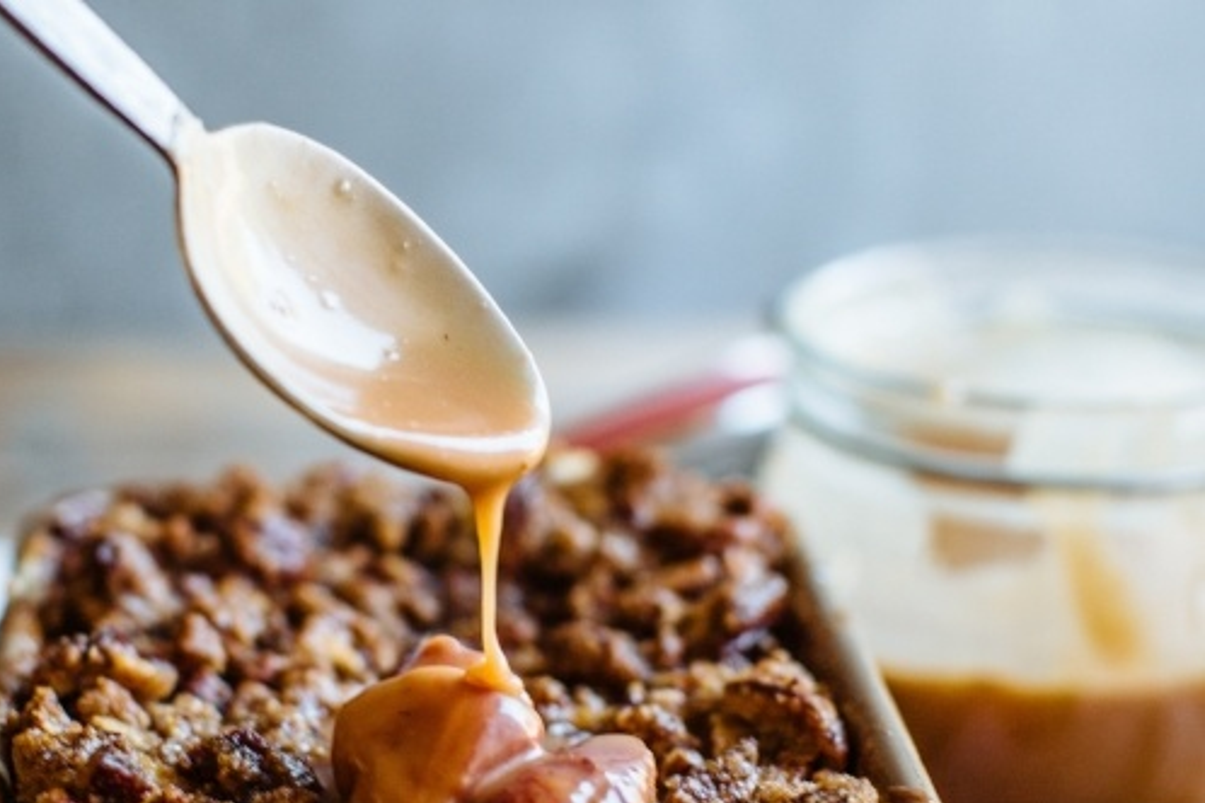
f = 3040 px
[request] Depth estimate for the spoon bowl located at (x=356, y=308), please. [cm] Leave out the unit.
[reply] 38.9
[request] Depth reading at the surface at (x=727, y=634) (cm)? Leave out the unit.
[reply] 40.7
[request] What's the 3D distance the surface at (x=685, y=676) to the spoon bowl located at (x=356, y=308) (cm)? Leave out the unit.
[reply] 6.4
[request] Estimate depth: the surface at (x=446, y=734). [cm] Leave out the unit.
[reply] 35.4
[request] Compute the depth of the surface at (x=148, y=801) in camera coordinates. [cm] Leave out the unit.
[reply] 35.9
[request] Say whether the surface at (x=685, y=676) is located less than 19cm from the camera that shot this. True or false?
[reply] False.
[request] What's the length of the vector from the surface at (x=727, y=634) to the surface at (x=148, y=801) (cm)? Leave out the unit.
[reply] 8.9
